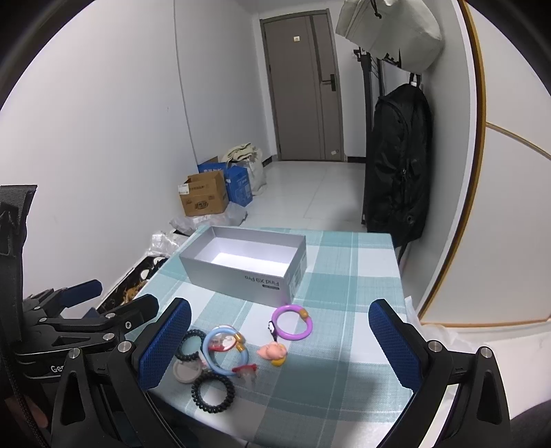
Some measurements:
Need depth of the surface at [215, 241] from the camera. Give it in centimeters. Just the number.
39.2
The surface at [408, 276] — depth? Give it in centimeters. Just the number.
59.7
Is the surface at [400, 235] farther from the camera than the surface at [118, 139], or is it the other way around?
surface at [118, 139]
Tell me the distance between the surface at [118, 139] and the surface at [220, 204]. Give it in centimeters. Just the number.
72.3
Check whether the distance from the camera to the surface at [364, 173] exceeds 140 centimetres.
Yep.
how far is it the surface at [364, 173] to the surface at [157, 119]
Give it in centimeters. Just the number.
190.8
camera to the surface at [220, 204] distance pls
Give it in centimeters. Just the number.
121.8
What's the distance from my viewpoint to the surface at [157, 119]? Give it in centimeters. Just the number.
95.0
